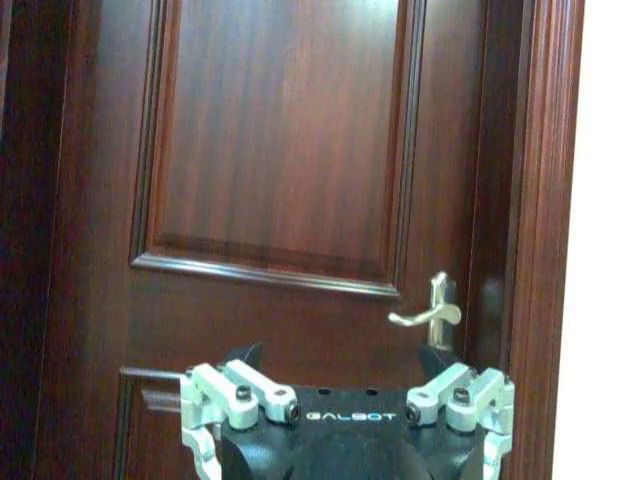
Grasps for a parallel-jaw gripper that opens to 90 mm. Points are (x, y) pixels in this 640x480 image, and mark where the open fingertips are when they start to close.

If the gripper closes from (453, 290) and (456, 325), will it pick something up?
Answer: No

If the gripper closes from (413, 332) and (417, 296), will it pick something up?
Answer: Yes

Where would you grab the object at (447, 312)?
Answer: [[417, 300], [418, 327]]

